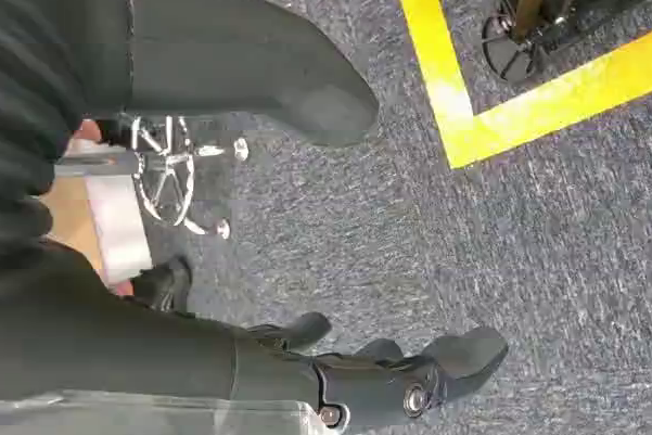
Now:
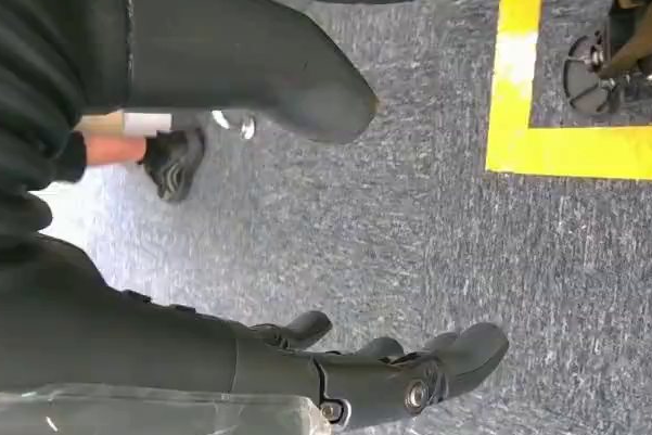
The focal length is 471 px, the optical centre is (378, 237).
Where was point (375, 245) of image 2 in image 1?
[378, 284]
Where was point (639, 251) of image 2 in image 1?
[619, 179]
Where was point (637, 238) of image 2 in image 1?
[611, 168]
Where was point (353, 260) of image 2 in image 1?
[362, 309]
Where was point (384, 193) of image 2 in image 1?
[368, 232]
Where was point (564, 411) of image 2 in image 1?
[619, 365]
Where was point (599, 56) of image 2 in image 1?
[507, 22]
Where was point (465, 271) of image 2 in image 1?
[470, 270]
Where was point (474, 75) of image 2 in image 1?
[409, 92]
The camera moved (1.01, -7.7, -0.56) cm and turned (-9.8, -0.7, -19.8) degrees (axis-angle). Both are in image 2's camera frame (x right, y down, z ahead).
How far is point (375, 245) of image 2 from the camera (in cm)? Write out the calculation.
In image 1: (378, 284)
Lens distortion: small
Without the rotation = (378, 284) rotated by (9.8, 0.7, 19.8) degrees = (382, 203)
Shift in y = 203 − 245 = -42 px
Pixels from centre = 203 − 237 = -34 px
Depth = (focal length × move down − pixels from centre × move ahead) / shift = (471 × (-7.7) − (-34) × (-0.56)) / (-42) = (-3626.7 − 19.04) / (-42) = -3645.74 / (-42) = 86.8 cm
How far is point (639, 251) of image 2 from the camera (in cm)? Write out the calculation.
In image 1: (619, 179)
Lens distortion: small
Without the rotation = (619, 179) rotated by (9.8, 0.7, 19.8) degrees = (651, 186)
Shift in y = 186 − 251 = -65 px
Pixels from centre = 186 − 237 = -51 px
Depth = (focal length × move down − pixels from centre × move ahead) / shift = (471 × (-7.7) − (-51) × (-0.56)) / (-65) = (-3626.7 − 28.56) / (-65) = -3655.26 / (-65) = 56.2 cm
